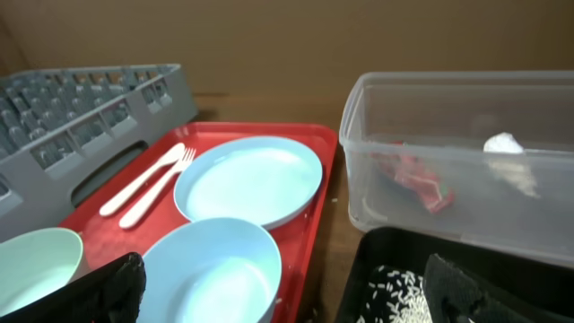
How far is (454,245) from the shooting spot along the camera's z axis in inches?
8.68

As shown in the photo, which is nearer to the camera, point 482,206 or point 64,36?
point 482,206

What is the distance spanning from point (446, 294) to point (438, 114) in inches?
13.49

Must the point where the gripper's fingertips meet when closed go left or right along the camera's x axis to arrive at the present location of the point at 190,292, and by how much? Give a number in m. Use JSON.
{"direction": "left", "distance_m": 0.082}

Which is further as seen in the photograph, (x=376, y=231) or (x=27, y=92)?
(x=27, y=92)

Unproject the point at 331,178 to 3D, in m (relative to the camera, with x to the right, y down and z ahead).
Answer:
(0.061, 0.022, 0.375)

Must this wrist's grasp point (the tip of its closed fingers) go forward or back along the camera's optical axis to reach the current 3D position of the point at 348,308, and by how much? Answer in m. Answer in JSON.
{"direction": "forward", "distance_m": 0.113}

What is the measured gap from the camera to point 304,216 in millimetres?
319

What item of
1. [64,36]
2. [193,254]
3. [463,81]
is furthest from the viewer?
[64,36]

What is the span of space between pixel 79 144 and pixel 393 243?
399 mm

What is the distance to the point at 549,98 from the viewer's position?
0.321 m

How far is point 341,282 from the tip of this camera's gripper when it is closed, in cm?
18.1

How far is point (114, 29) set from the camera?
0.672 metres

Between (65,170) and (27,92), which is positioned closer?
(65,170)

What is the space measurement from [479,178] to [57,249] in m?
0.386

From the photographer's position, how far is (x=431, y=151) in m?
0.222

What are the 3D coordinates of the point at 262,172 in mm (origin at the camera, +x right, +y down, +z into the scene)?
(-30, 16, 395)

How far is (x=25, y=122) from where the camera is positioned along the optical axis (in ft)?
1.742

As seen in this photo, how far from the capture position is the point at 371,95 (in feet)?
1.241

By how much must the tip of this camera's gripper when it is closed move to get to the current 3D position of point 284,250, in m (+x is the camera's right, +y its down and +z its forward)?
(0.001, 0.054, 0.191)

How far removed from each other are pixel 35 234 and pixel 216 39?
0.470 m

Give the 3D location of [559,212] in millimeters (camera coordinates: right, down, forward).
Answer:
(208, 39, 218)

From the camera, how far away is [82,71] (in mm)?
640

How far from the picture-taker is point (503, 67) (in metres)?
0.470

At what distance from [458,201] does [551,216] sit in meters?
0.064

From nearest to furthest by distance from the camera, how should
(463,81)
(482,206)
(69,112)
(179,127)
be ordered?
(482,206) → (463,81) → (179,127) → (69,112)

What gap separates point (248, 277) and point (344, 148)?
0.143 meters
